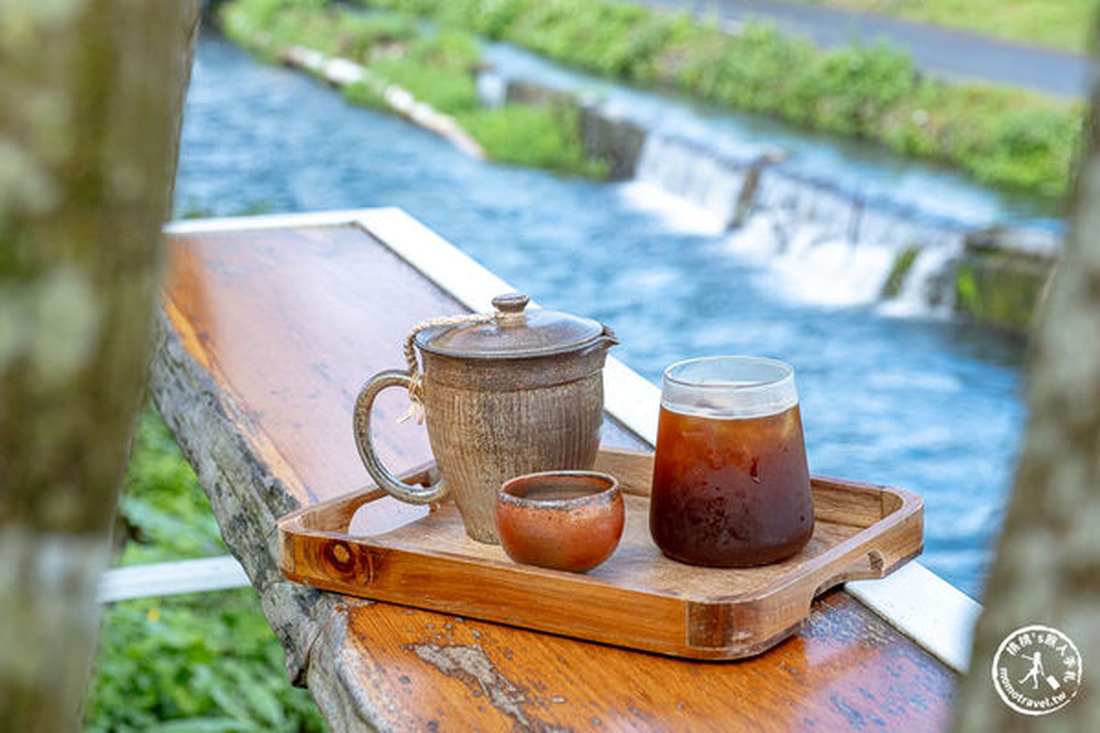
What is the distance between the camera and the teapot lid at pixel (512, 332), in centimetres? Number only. 121
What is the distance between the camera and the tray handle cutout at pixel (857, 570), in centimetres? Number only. 120
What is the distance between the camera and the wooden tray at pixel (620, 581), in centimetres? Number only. 116
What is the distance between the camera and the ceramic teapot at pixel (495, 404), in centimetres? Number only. 120
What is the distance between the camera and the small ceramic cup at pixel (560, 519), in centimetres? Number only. 114
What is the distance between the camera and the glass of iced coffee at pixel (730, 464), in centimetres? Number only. 116
